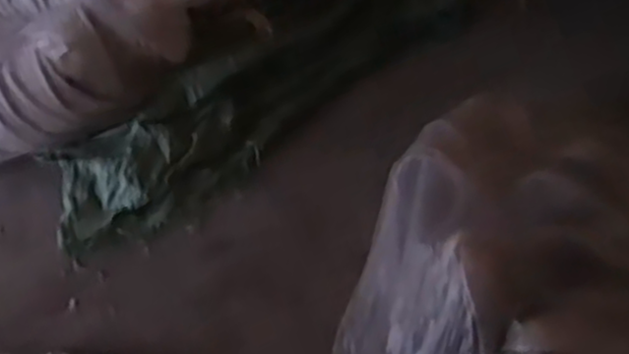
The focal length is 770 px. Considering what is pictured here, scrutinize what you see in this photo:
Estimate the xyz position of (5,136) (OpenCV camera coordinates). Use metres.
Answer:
(-0.472, -0.064, 1.185)

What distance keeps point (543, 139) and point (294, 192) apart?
401 millimetres

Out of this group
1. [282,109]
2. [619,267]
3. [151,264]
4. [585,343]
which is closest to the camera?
[585,343]

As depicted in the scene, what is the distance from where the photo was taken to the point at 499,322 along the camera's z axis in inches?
30.17

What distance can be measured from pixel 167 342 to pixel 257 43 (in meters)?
0.576

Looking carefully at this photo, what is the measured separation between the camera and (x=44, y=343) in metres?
1.067

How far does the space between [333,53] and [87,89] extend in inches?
19.16

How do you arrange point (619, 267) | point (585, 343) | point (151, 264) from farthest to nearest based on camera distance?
point (151, 264) → point (619, 267) → point (585, 343)

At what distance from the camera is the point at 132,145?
1.201 m

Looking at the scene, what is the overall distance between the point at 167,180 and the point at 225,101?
0.167 meters

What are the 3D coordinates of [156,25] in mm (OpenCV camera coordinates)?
(-265, -255, 1268)

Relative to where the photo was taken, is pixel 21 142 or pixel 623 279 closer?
pixel 623 279

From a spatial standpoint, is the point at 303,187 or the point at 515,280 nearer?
the point at 515,280

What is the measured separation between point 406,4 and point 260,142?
1.168ft

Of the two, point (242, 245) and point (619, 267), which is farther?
point (242, 245)

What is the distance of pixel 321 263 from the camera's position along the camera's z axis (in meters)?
1.121

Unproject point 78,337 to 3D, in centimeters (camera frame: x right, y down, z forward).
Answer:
(-31.2, 21.0, 105.1)

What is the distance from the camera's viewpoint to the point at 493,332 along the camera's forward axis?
2.514ft

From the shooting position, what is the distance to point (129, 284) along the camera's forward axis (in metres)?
1.090

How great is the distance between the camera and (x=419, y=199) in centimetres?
87.6

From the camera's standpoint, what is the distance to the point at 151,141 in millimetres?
1214

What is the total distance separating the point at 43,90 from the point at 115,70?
0.110m

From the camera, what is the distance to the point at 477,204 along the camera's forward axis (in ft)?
2.795
